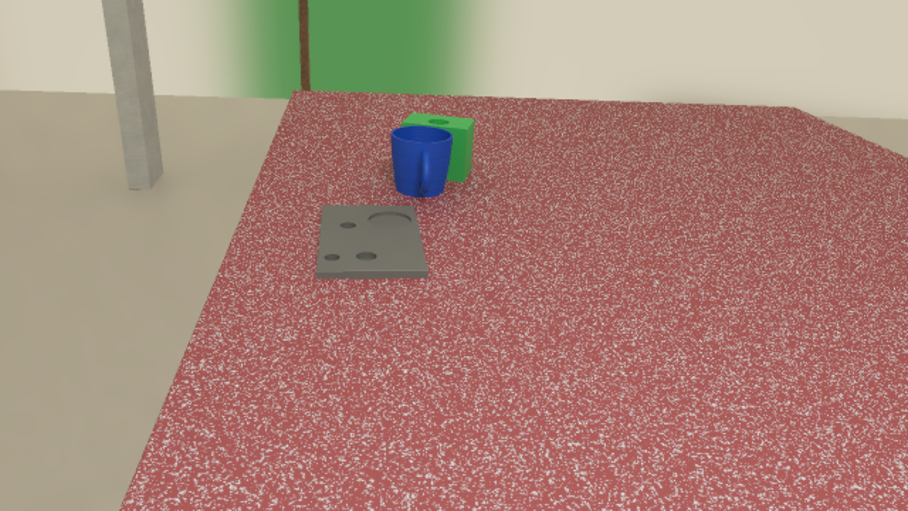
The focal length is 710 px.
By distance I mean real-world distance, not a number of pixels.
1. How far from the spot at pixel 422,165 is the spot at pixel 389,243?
Around 16.3 cm.
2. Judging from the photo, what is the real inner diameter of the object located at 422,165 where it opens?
Around 7.3 cm.
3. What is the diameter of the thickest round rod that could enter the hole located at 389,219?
Around 4.9 cm.
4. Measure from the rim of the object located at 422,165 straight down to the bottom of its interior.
Around 7.1 cm.
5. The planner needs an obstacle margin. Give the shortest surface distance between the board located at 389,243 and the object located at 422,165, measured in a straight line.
Around 2.2 cm.
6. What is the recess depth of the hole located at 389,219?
Around 0.4 cm.
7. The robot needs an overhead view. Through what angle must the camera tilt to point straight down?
Around 65°.
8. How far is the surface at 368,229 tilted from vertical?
Around 85°.
